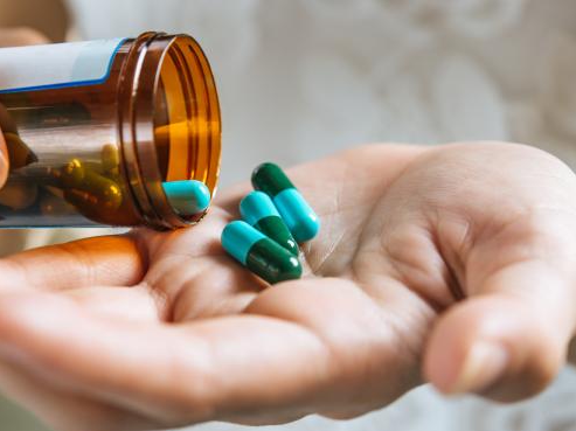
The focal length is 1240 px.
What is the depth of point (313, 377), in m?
0.225
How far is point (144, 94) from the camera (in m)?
0.278
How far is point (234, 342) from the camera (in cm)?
22.1
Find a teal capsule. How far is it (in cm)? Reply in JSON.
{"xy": [259, 252], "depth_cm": 28.8}
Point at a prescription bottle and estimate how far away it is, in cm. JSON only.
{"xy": [87, 133], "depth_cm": 27.8}
